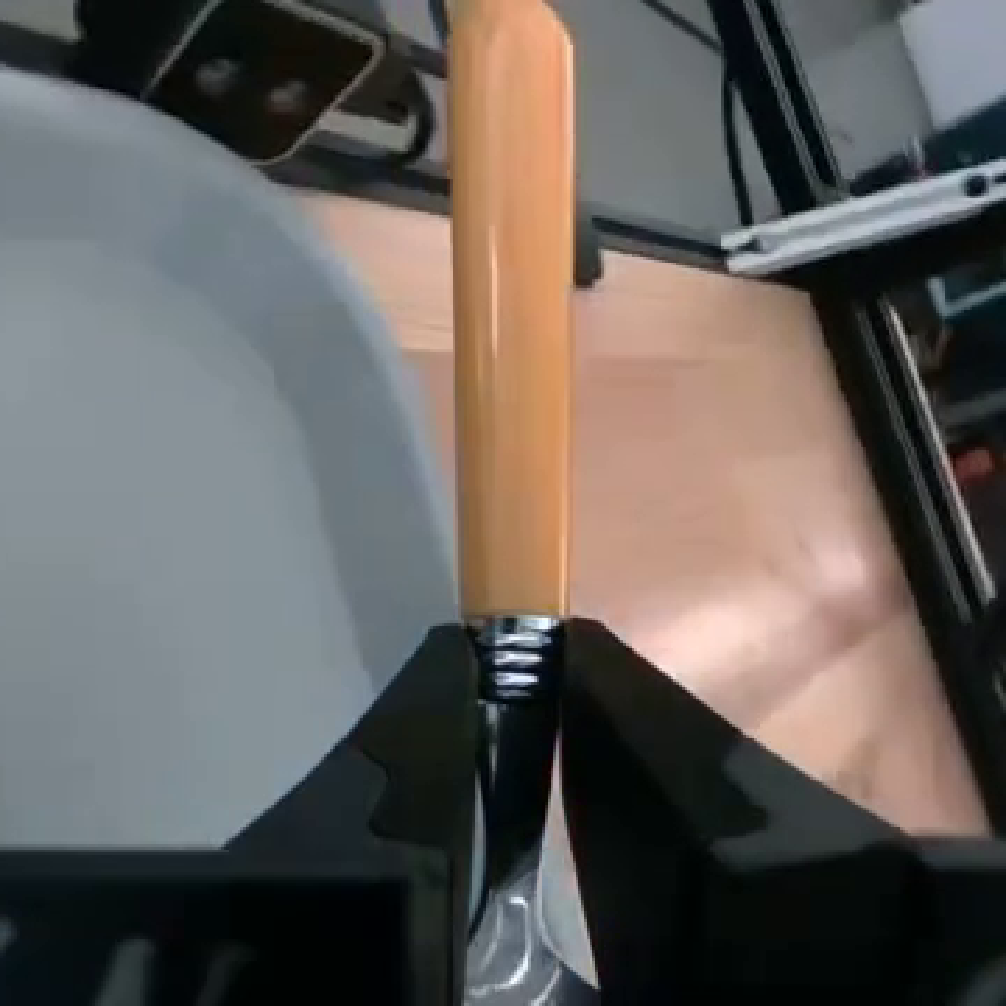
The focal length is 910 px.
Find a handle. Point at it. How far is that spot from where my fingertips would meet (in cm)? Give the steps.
Where the fingertips would meet: at (501, 663), depth: about 10.9 cm
Handle: at (529, 476), depth: about 9.6 cm
Ahead = object depth - fingertip depth = 9.6 - 10.9 = -1.3 cm
Right of the fingertips: about 0.2 cm
Down from the fingertips: about -2.2 cm
Distance = sqrt(ahead^2 + right^2 + down^2) = sqrt((-1.3)^2 + 0.2^2 + (-2.2)^2) = 2.6 cm
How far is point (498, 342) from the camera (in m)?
0.096
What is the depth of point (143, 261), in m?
0.177
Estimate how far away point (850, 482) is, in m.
0.471
